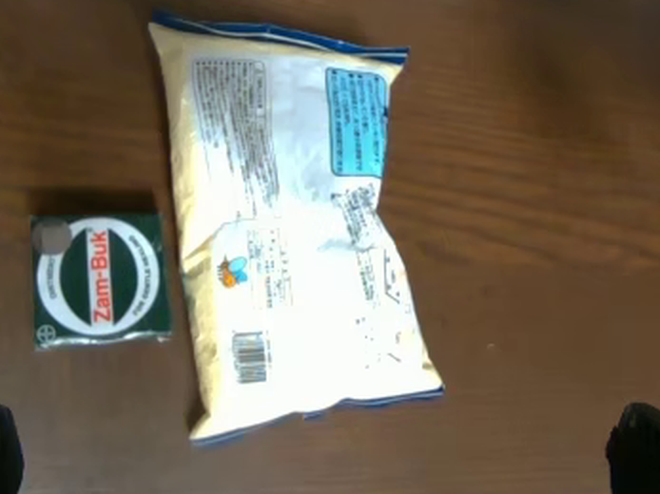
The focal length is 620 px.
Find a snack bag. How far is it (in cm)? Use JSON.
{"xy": [310, 346], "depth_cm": 30.5}
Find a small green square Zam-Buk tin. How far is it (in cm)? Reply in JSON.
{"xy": [99, 251], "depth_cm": 29.5}
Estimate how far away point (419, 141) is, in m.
0.40
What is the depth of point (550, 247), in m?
0.42
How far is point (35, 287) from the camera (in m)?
0.28
